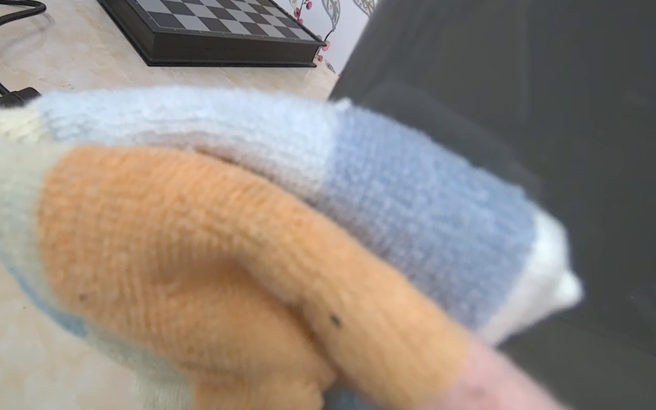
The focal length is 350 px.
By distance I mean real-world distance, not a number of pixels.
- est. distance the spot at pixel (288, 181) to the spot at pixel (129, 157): 3 cm
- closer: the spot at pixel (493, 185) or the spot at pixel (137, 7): the spot at pixel (493, 185)
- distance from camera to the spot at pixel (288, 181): 6 cm
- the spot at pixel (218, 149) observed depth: 6 cm
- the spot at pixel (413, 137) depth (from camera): 7 cm
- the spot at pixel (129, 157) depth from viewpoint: 5 cm
